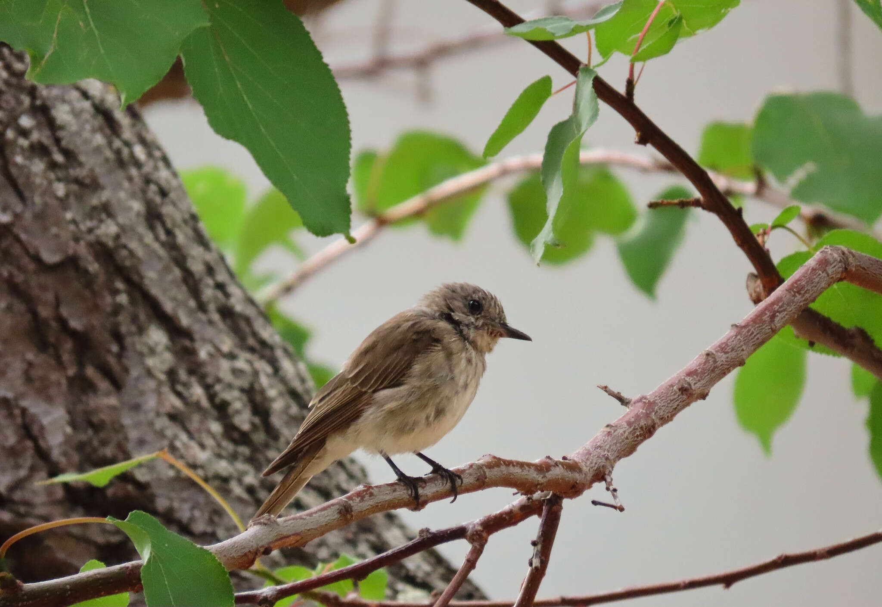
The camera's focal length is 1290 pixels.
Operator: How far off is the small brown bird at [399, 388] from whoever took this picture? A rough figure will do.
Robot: 18 in
